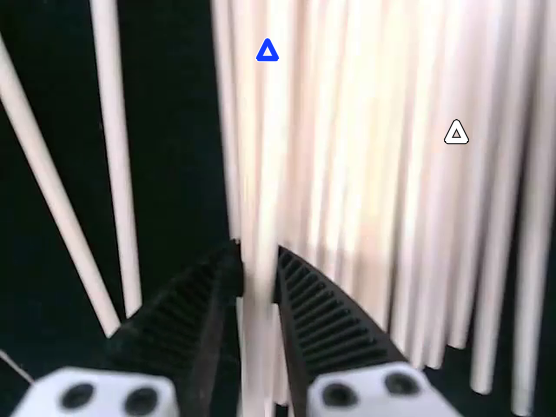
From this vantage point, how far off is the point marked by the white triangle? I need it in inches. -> 4.4in
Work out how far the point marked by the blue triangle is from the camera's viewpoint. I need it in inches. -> 4.0in
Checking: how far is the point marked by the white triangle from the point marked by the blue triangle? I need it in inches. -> 2.2in
